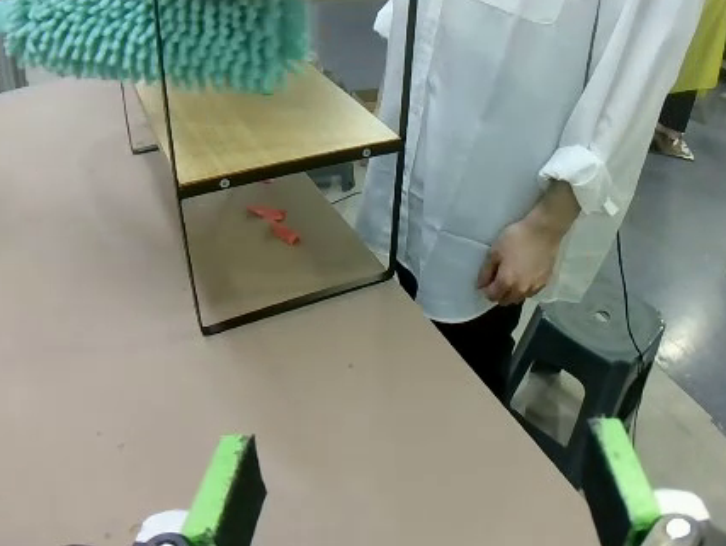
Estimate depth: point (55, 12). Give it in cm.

I'd estimate 46 centimetres.

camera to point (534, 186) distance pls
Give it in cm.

About 75 centimetres from the camera.

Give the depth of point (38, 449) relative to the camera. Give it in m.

0.45 metres from the camera.

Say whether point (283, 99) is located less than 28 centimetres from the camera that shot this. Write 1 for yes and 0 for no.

0

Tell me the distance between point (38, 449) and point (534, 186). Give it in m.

Around 0.63 metres.

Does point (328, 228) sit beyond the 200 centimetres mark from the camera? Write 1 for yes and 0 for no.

0

